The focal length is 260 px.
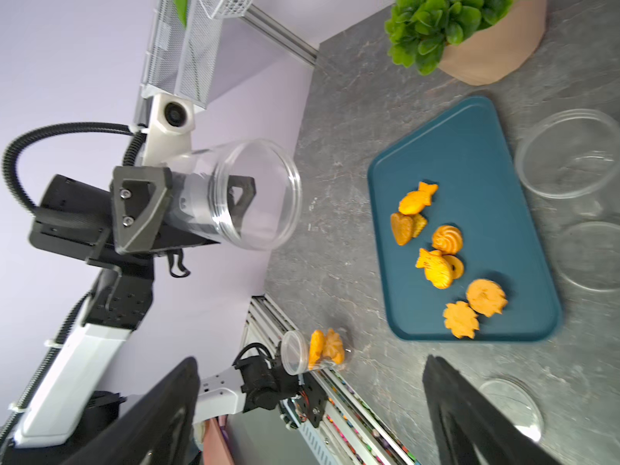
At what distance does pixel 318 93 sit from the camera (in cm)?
70.1

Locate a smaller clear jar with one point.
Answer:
(320, 350)

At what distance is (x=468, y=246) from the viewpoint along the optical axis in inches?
13.92

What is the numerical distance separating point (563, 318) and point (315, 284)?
1.368ft

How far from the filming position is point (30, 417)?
0.935ft

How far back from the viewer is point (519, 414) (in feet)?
0.963

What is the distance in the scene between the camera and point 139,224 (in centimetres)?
18.8

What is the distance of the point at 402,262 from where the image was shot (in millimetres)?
429

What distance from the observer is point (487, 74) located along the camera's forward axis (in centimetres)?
33.3

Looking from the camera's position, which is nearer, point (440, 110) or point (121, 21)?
point (440, 110)

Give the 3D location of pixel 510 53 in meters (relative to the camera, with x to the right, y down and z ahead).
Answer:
(0.239, -0.199, 0.304)

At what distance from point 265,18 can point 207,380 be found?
808mm

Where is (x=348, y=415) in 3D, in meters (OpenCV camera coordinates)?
(0.072, 0.314, 0.486)

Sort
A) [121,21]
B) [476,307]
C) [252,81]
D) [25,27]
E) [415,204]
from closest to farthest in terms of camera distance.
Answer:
[476,307] → [415,204] → [25,27] → [121,21] → [252,81]

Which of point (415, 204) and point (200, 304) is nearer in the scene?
point (415, 204)

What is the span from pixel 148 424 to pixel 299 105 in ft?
2.605

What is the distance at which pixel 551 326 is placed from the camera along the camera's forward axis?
0.279m

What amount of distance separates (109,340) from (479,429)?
0.342 metres
